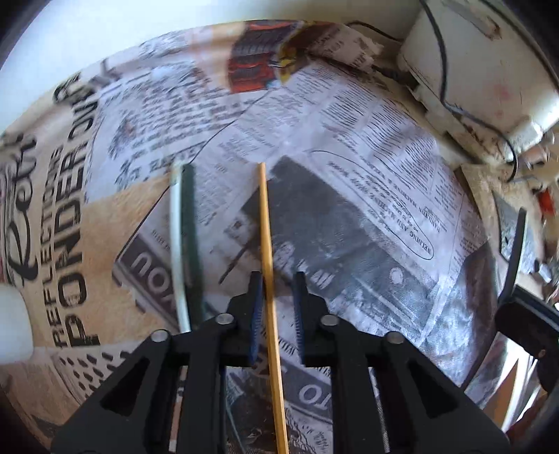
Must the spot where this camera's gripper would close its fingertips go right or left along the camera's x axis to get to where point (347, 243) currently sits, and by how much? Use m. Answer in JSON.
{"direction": "right", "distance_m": 0.045}

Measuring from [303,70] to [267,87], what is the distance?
6.0 cm

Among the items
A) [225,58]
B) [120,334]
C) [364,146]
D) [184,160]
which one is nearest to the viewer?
[120,334]

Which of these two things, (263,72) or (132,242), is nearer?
(132,242)

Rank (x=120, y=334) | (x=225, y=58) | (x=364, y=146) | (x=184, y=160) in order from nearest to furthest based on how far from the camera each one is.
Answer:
(x=120, y=334)
(x=184, y=160)
(x=364, y=146)
(x=225, y=58)

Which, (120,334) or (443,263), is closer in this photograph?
(120,334)

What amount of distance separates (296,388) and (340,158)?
16.9 cm

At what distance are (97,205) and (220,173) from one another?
10.6 centimetres

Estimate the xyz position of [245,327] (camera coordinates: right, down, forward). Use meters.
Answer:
(-0.014, 0.040, 0.076)

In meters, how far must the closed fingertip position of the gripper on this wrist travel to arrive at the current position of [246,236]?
0.03

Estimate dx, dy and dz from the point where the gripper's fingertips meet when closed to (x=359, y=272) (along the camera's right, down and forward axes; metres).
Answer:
(0.053, -0.003, 0.004)

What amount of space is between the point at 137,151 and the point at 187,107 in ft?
0.20

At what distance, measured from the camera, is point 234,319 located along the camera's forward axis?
0.253 feet

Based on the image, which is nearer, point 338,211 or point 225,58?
point 338,211

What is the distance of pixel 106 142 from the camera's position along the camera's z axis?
13.9 cm

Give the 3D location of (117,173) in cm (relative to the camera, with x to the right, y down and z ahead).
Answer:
(-13.2, -4.2, 13.3)

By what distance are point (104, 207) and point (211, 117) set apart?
0.377 feet

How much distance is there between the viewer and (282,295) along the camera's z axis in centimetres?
12.4

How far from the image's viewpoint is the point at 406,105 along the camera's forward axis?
0.21 m

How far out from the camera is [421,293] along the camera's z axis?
0.14 m

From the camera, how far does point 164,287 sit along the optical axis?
0.12 m

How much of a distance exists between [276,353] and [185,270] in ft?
0.24

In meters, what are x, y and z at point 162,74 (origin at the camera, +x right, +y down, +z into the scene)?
(-0.133, -0.171, 0.171)

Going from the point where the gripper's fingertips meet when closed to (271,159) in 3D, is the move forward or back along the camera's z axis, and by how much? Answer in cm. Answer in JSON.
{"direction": "forward", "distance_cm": 2.0}

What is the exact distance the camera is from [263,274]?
0.12m

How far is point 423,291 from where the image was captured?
13.8 cm

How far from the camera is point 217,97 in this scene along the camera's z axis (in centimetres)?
16.7
